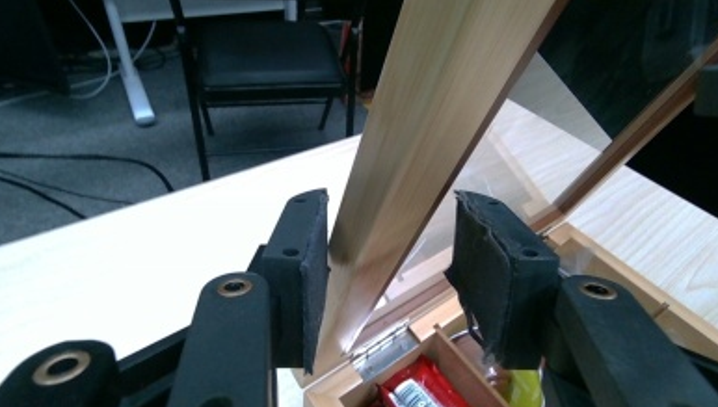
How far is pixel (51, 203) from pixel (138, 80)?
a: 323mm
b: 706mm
b
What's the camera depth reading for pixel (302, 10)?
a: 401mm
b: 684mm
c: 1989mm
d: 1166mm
c
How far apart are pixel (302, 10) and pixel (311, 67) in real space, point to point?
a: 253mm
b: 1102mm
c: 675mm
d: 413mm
b
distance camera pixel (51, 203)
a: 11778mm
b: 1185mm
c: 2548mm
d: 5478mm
b
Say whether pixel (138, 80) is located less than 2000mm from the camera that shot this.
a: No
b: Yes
b
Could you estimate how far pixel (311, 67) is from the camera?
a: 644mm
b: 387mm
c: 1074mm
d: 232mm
c
